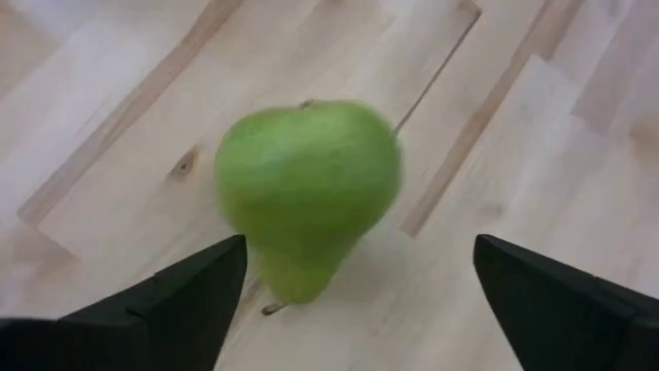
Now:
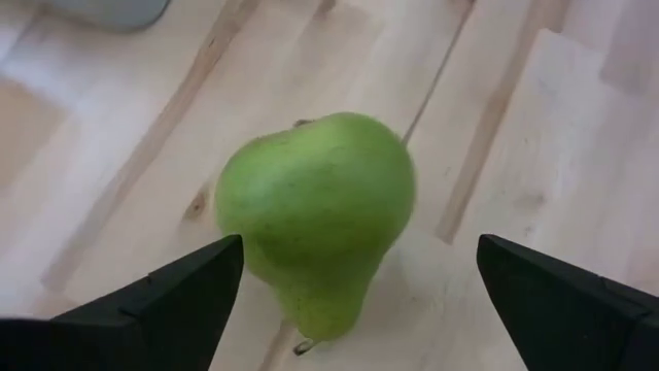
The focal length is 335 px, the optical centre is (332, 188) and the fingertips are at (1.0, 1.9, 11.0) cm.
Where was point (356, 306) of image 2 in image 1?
[326, 279]
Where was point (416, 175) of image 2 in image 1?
[403, 172]
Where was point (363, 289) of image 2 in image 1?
[334, 266]
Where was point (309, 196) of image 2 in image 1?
[309, 176]
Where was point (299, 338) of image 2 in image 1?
[269, 298]
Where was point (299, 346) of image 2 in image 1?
[267, 308]
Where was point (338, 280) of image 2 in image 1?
[314, 257]
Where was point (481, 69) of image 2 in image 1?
[473, 81]
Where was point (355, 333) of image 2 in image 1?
[321, 301]
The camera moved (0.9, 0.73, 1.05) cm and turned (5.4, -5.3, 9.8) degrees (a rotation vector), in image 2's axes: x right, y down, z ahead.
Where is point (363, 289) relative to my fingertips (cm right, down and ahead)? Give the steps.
Match in image 1: (334, 266)
Lens distortion: small
Corrected for the turn = (334, 266) rotated by (-5.4, 5.3, -9.8) degrees = (382, 296)
Parallax in x = 382 − 363 = 19 px
Pixels from centre = 382 − 332 = 50 px
Depth = (focal length × move right − pixels from centre × move ahead) ÷ parallax = (335 × 0.9 − 50 × 1.05) ÷ 19 = (301.5 − 52.5) ÷ 19 = 249 ÷ 19 = 13.1 cm
Right of the camera = (x − centre x) × depth ÷ focal length = (363 − 332) × 13.1 ÷ 335 = 1.2 cm
Down from the camera = (y − centre y) × depth ÷ focal length = (289 − 188) × 13.1 ÷ 335 = 3.9 cm
Offset = (right, down, depth) − fingertips = (1.2, 3.9, 13.1) − (1.0, 1.9, 11.0) = (0.2, 2.0, 2.1) cm
If I closed now, would that point be between the fingertips? no
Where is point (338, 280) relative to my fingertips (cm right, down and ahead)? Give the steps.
Match in image 1: (314, 257)
Lens distortion: small
Corrected for the turn = (314, 257) rotated by (-5.4, 5.3, -9.8) degrees = (360, 290)
Parallax in x = 360 − 338 = 22 px
Pixels from centre = 360 − 332 = 28 px
Depth = (focal length × move right − pixels from centre × move ahead) ÷ parallax = (335 × 0.9 − 28 × 1.05) ÷ 22 = (301.5 − 29.4) ÷ 22 = 272.1 ÷ 22 = 12.4 cm
Right of the camera = (x − centre x) × depth ÷ focal length = (338 − 332) × 12.4 ÷ 335 = 0.2 cm
Down from the camera = (y − centre y) × depth ÷ focal length = (280 − 188) × 12.4 ÷ 335 = 3.4 cm
Offset = (right, down, depth) − fingertips = (0.2, 3.4, 12.4) − (1.0, 1.9, 11.0) = (-0.8, 1.5, 1.4) cm
If I closed now, would that point be between the fingertips? no
